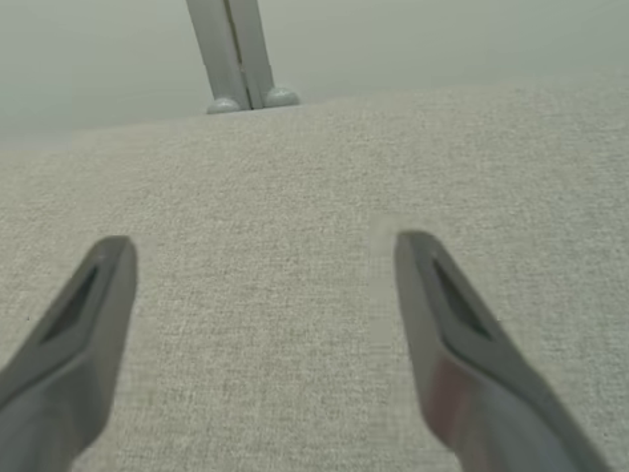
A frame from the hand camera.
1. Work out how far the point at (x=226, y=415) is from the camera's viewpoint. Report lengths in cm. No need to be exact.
about 23 cm
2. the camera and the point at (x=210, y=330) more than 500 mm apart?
no
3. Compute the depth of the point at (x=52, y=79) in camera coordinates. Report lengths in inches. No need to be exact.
about 30 in
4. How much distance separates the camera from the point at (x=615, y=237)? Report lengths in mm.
about 270 mm
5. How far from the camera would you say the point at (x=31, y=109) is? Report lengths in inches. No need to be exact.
about 31 in
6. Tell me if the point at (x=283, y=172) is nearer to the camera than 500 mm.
yes
